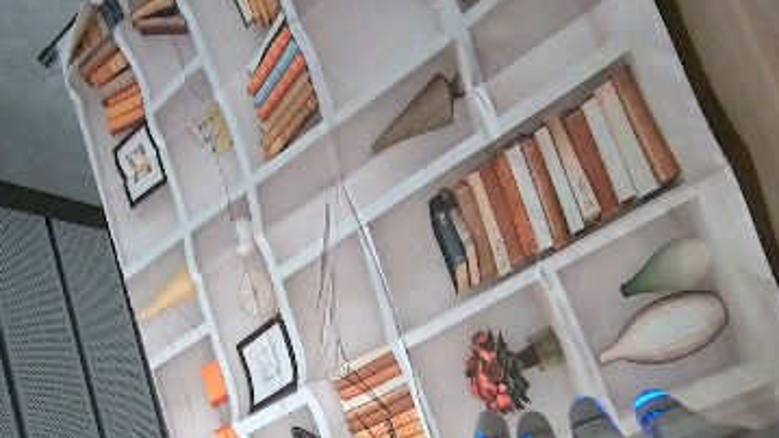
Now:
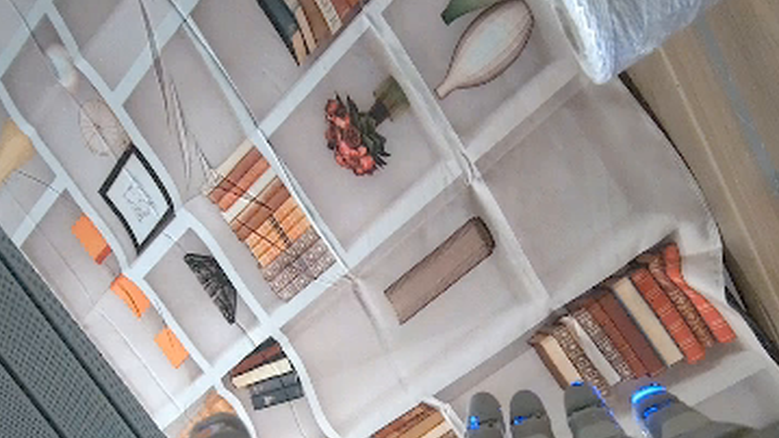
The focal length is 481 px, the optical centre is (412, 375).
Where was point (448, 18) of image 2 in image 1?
[627, 291]
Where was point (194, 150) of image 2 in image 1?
[333, 338]
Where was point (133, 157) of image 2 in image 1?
[276, 326]
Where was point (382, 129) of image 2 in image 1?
[529, 374]
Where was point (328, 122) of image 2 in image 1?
[472, 351]
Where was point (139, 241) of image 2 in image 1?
[256, 401]
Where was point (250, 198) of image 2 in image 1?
[373, 397]
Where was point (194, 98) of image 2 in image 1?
[348, 293]
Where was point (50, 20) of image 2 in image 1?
[247, 199]
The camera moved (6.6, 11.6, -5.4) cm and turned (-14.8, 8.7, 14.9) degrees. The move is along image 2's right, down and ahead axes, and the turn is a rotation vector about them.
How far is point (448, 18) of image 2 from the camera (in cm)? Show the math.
In image 1: (627, 291)
Lens distortion: small, but non-square pixels can throw off triangulation
Depth ≈ 54.9 cm
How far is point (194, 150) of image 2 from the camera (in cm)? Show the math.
In image 1: (333, 338)
Lens distortion: small, but non-square pixels can throw off triangulation
Depth ≈ 66.5 cm
